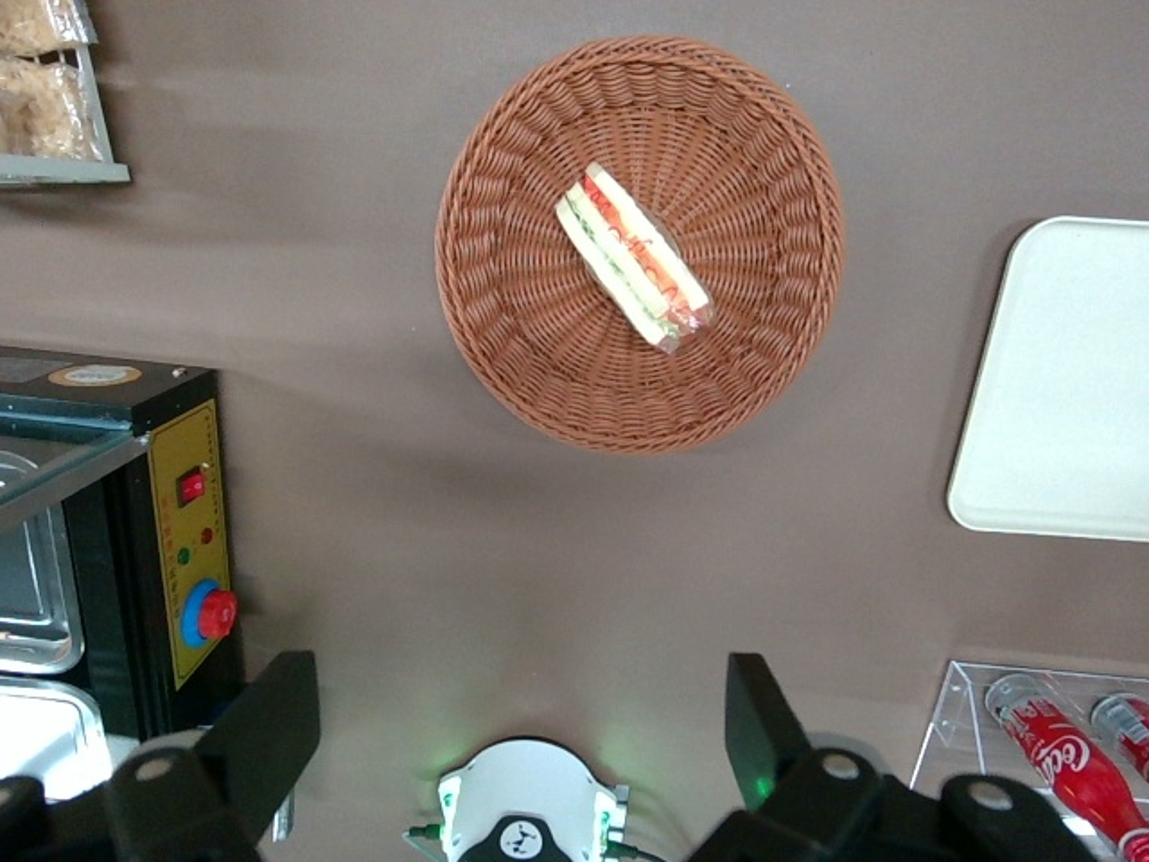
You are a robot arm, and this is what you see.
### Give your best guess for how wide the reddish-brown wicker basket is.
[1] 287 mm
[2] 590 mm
1

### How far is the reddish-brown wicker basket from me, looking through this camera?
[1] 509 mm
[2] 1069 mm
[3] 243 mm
1

